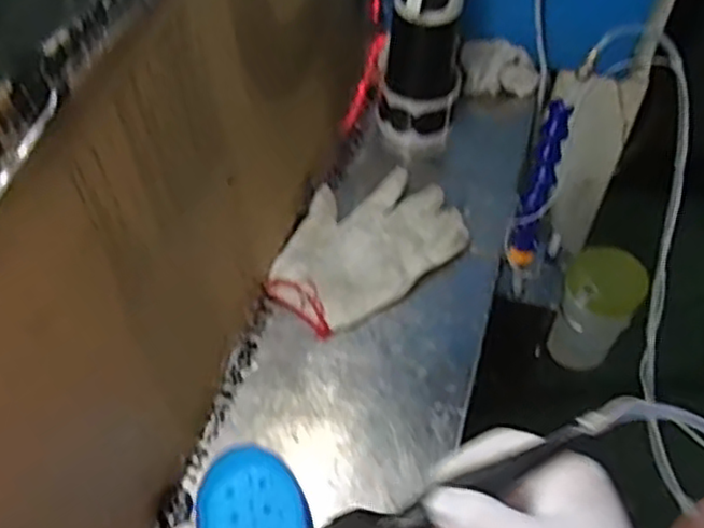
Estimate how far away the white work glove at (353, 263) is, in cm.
70.9
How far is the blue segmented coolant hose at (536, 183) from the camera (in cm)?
68.0
